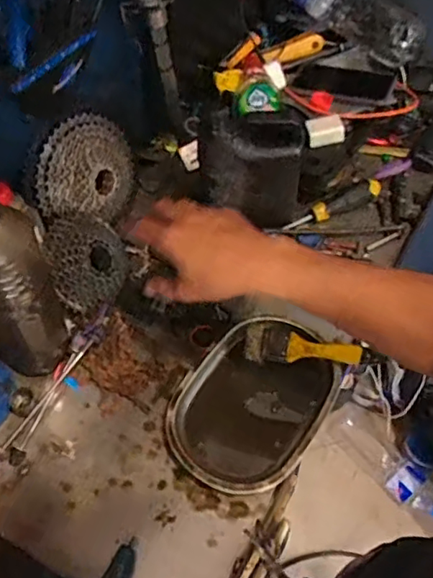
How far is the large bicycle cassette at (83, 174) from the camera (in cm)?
73.3
